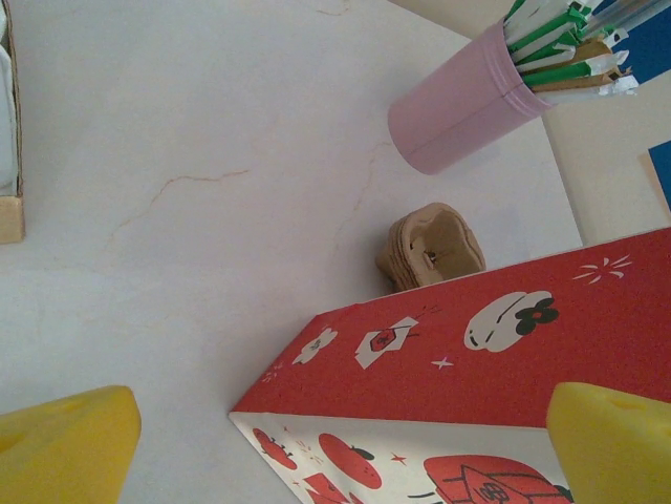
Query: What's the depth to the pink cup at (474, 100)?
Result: about 40.7 cm
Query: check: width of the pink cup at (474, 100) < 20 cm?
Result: yes
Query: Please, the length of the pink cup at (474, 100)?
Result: about 15.2 cm
